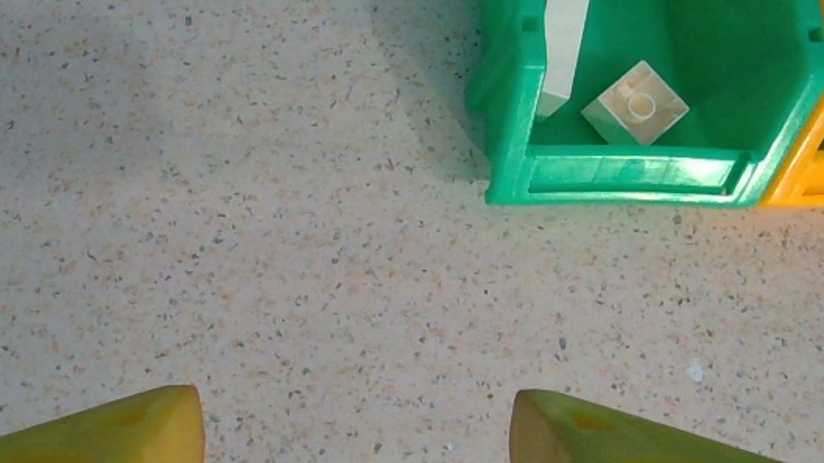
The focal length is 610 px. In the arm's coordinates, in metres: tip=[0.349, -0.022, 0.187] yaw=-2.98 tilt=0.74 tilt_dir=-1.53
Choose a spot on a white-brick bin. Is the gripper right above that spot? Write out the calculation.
White-brick bin: pixel (519, 60)
Where the gripper would land: (315, 383)
Gap right in the picture ≈ 0.071 m
Gap up in the picture ≈ 0.118 m
Picture right, in the arm's axes = (cos(yaw), sin(yaw)) = (cos(-2.98), sin(-2.98)) = (-0.987, -0.161)
Picture up, in the arm's axes = (-sin(yaw), cos(yaw)) = (0.161, -0.987)
Move = gap right × picture right + gap up × picture up = 0.071 × (-0.987, -0.161) + 0.118 × (0.161, -0.987) = (-0.051, -0.128) m
New position = tip + move = (0.349, -0.022) + (-0.051, -0.128) = (0.298, -0.150) m
Length of the move = √((-0.051)² + (-0.128)²) = 0.138 m
Lined up (within 0.02 m)? 0.138 ≥ 0.02, so no
